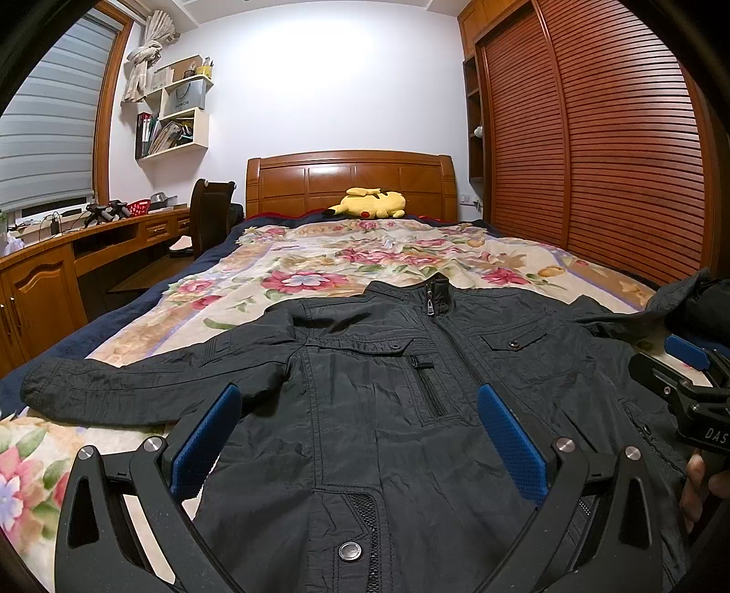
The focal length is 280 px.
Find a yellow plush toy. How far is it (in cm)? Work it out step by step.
Pixel: (372, 203)
Opposite edges: (339, 202), (406, 205)
Span in pixels = sqrt((406 - 339)^2 + (205 - 202)^2) = 67 px
Real span ≈ 38.5 cm
Distance from the camera = focal length * real span / span in pixels = 280 * 38.5 / 67 = 160.9 cm
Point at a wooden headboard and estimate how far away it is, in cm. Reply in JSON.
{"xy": [351, 178], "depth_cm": 169.4}
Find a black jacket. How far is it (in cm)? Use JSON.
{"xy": [388, 388], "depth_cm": 29.5}
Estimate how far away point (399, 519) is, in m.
0.149
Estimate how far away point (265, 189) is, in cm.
167.5
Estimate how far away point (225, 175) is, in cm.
169.8
